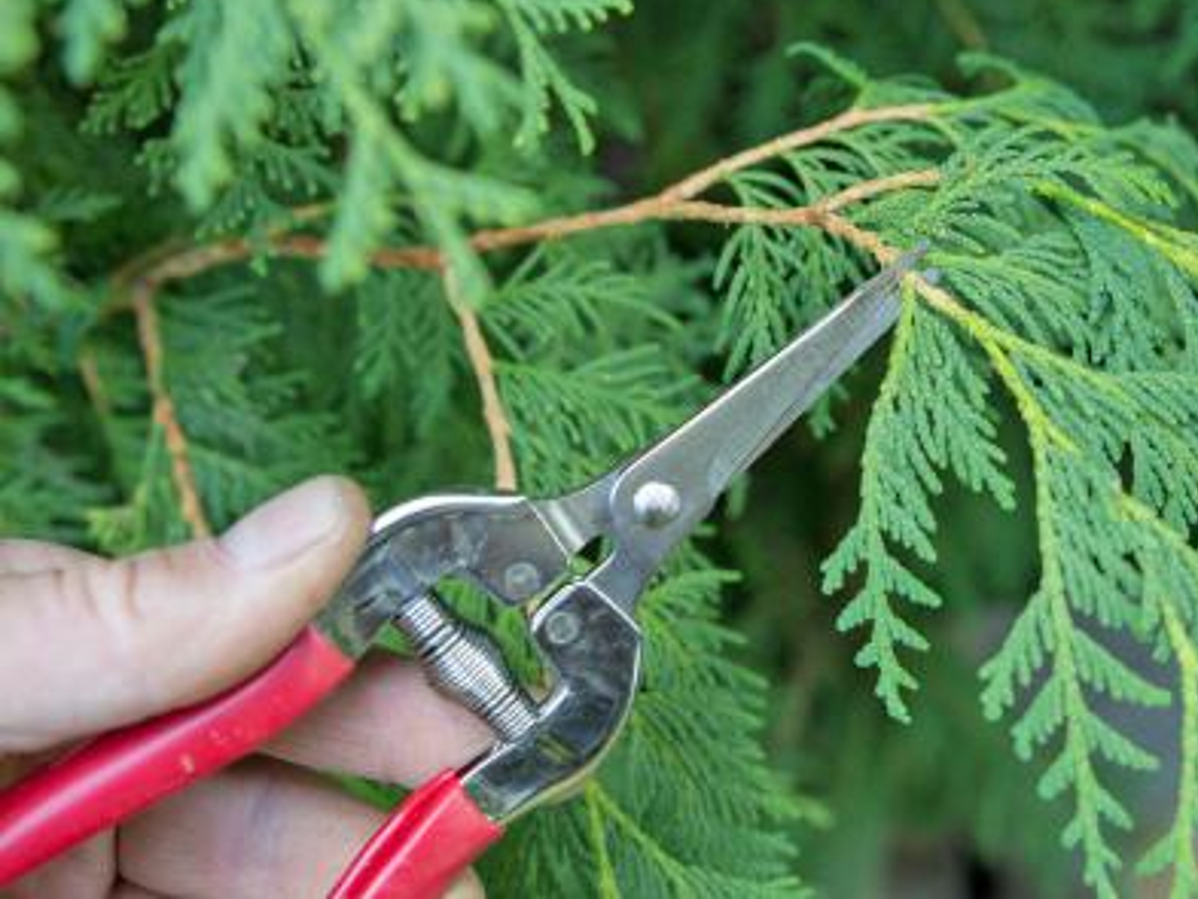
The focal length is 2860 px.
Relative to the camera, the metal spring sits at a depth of 15in.
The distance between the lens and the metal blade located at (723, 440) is 15in.
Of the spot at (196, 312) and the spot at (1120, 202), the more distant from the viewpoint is the spot at (196, 312).
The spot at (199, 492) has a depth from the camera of 18in.
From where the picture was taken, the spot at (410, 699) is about 16in away.
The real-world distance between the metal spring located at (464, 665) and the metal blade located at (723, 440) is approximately 2in.
